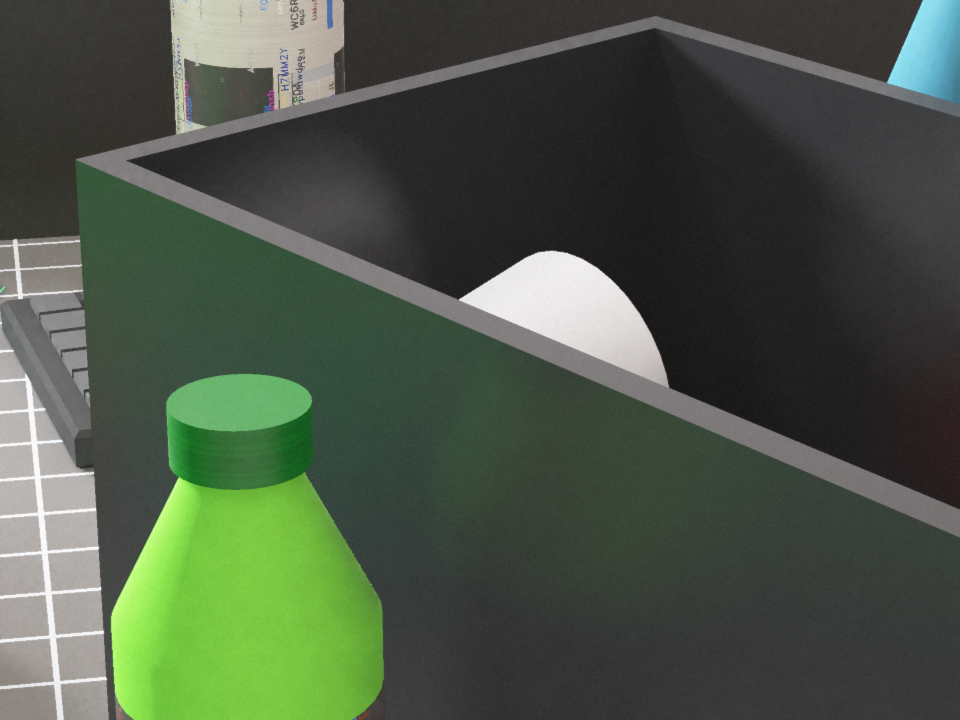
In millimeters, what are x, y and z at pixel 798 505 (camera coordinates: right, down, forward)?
(60, 27, 535)

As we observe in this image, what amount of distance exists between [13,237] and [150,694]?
27.76 inches

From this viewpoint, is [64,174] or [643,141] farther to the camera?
[64,174]

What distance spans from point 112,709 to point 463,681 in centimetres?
16.1

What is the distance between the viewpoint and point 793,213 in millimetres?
790

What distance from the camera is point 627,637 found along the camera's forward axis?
1.919 ft

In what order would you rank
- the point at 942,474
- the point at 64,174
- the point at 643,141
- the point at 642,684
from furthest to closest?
the point at 64,174, the point at 643,141, the point at 942,474, the point at 642,684

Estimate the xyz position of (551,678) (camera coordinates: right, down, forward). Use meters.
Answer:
(0.015, 0.068, 0.608)

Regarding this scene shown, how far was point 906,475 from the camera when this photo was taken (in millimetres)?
782

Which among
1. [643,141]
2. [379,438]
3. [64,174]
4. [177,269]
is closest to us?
[379,438]

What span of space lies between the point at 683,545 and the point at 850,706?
49mm

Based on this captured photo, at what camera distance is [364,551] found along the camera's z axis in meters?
0.65

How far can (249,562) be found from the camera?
0.58 metres

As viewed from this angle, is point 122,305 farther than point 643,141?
No

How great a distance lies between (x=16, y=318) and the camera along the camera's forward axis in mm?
1030

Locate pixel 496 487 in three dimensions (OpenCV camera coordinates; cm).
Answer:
(0.4, 2.7, 60.6)

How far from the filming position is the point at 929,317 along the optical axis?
760 mm

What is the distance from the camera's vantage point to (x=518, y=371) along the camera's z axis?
1.936 feet

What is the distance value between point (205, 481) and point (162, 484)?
0.14 m

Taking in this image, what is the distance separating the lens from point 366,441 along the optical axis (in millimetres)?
639

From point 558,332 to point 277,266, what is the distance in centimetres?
10.3

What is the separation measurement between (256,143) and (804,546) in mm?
243

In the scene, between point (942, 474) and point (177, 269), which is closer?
point (177, 269)
